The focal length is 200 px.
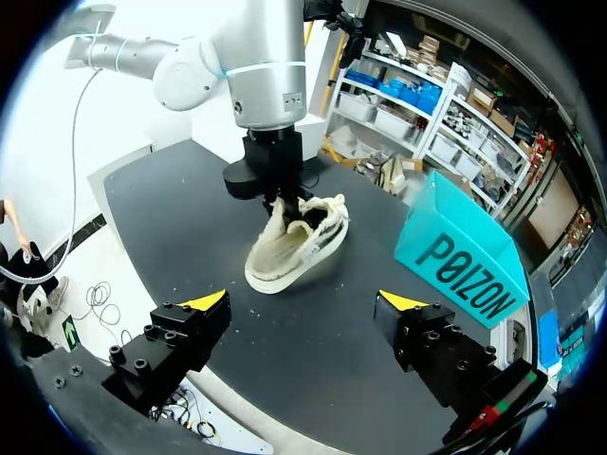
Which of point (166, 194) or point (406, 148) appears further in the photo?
point (406, 148)

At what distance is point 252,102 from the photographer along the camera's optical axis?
0.613 ft

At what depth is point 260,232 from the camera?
1.290 feet

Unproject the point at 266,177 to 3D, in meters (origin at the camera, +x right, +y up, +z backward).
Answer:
(-0.046, 0.060, -0.248)

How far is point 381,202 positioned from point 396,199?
87 mm

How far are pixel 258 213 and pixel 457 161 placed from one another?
2.19m

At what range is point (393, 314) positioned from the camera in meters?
0.08

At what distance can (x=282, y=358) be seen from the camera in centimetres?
23.7

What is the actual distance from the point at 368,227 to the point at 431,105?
75.08 inches

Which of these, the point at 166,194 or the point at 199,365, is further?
the point at 166,194

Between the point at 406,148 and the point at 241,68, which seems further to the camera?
the point at 406,148

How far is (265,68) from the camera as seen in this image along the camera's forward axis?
0.16 m

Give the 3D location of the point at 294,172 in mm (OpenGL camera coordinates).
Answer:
(-12, 73, -274)

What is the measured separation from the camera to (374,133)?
216.0 cm

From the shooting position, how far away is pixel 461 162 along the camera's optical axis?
154.4cm

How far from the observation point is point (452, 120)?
4.535 ft

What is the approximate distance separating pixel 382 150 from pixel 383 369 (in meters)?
2.43

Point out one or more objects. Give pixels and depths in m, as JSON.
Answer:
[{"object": "tilted shoe", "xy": [289, 250], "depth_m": 0.333}]
